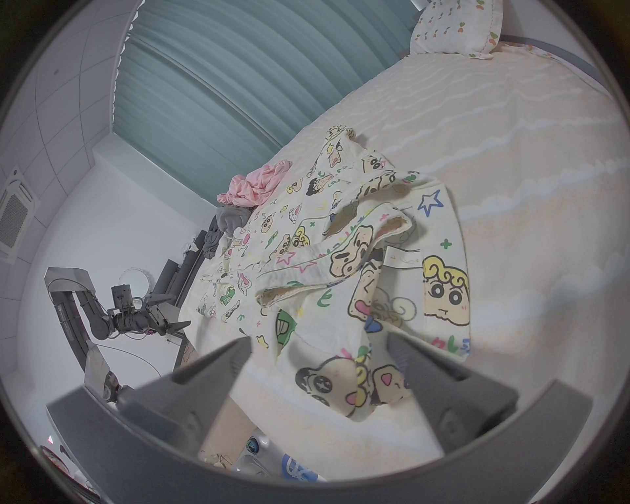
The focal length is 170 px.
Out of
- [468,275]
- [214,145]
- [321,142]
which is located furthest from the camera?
[214,145]

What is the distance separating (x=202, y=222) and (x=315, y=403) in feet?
9.47

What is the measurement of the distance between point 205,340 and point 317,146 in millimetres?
640

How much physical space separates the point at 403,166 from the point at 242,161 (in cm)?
206.8

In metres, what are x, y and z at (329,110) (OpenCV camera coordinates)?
(0.095, -0.917, 0.894)

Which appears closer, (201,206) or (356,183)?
(356,183)

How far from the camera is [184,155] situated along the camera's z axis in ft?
5.49

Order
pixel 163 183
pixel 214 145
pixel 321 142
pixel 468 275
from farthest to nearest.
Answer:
pixel 163 183, pixel 214 145, pixel 321 142, pixel 468 275

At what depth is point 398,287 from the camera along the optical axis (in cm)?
11.5

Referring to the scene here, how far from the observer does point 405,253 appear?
12.3cm

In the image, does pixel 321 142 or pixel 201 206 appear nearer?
pixel 321 142

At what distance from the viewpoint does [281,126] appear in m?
1.37

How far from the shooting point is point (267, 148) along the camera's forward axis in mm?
1586

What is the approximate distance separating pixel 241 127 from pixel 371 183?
1.89m

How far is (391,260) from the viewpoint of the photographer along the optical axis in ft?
0.41

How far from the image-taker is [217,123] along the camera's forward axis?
1344 mm

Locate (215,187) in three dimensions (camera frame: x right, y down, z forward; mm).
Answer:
(-1421, -934, 2137)

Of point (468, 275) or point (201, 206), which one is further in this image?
point (201, 206)

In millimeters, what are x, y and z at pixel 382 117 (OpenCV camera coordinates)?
(146, -290, 291)

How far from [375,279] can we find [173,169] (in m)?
3.00

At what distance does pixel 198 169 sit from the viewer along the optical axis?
6.114 ft

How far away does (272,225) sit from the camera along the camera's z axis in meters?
0.38

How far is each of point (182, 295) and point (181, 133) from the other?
2.06 metres
